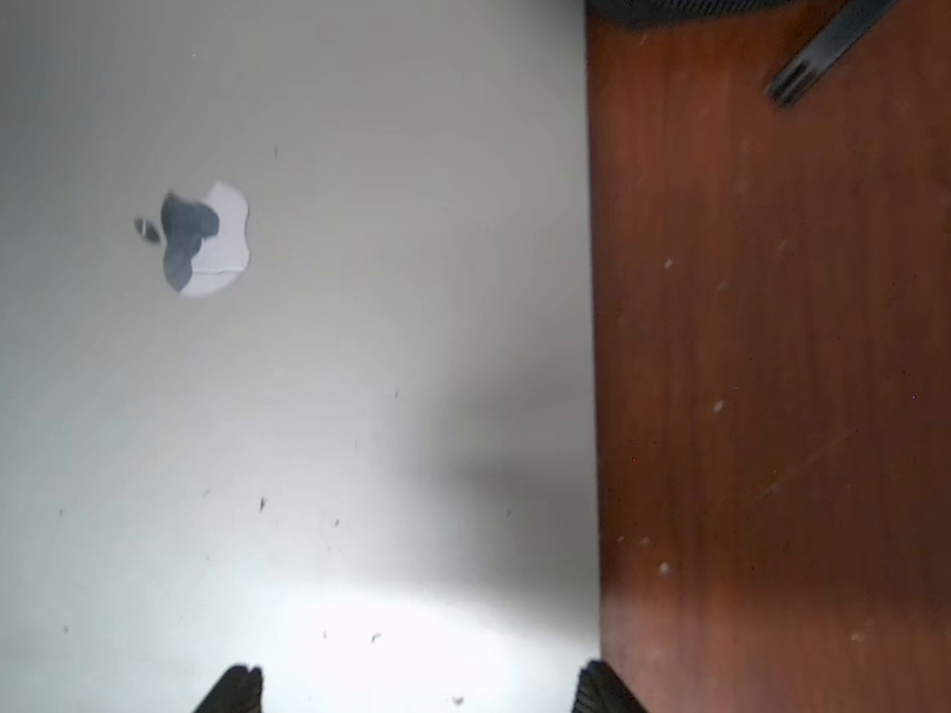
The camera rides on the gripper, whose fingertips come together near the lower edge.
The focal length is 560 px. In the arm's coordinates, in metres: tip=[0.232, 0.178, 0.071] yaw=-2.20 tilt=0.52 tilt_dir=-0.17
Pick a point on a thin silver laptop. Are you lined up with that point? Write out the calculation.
Thin silver laptop: at (256, 133)
Going straight down, the gripper lands at: (489, 579)
Gap right in the image ≈ -0.068 m
Gap up in the image ≈ 0.117 m
Image right, in the arm's axes = (cos(yaw), sin(yaw)) = (cos(-2.20), sin(-2.20)) = (-0.589, -0.808)
Image up, in the arm's axes = (-sin(yaw), cos(yaw)) = (0.808, -0.589)
Move = gap right × image right + gap up × image up = -0.068 × (-0.589, -0.808) + 0.117 × (0.808, -0.589) = (0.135, -0.014) m
Goal = tip + move = (0.232, 0.178) + (0.135, -0.014) = (0.367, 0.164) m
Distance to move = √(0.135² + (-0.014)²) = 0.136 m
Lined up (within 0.02 m)? 0.136 ≥ 0.02, so no
